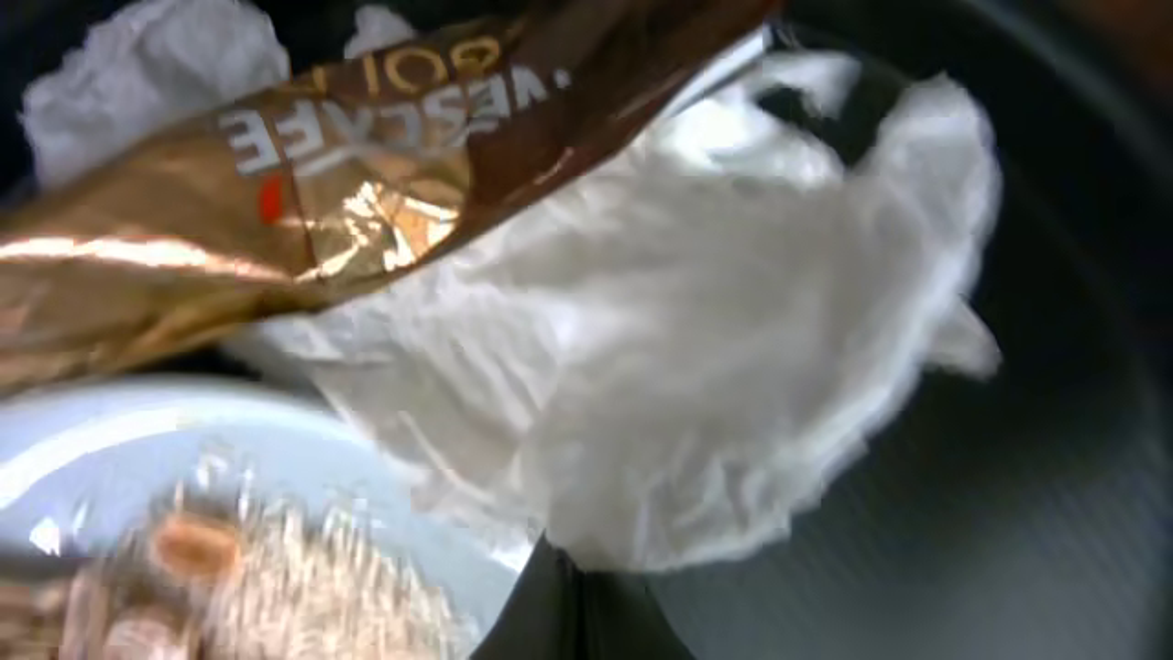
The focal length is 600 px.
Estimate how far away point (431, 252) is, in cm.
12.6
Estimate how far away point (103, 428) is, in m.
0.135
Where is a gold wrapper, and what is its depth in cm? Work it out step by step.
Location: (349, 176)
Endpoints: (338, 62), (417, 268)
Size in the image = √((417 - 338)² + (268 - 62)²) = 221 px
True size ≈ 4.4 cm
Depth = focal length × true size / size in the image = 600 × 4.4 / 221 = 11.9 cm
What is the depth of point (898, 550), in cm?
15.4
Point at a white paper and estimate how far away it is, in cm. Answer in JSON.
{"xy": [734, 367], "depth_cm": 13.4}
